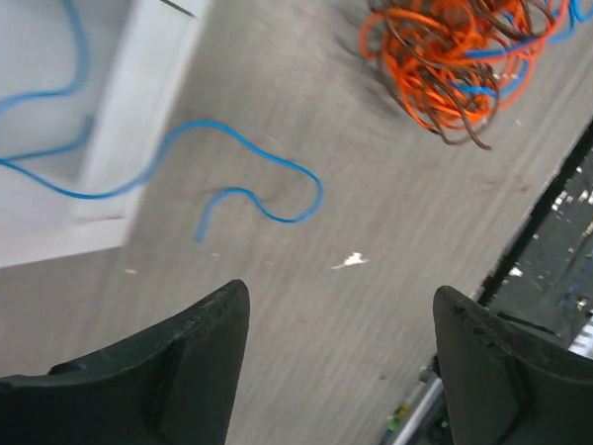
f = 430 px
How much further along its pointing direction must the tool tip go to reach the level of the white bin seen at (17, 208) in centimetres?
3.1 cm

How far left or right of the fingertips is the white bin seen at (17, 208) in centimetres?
left: 12.4 cm

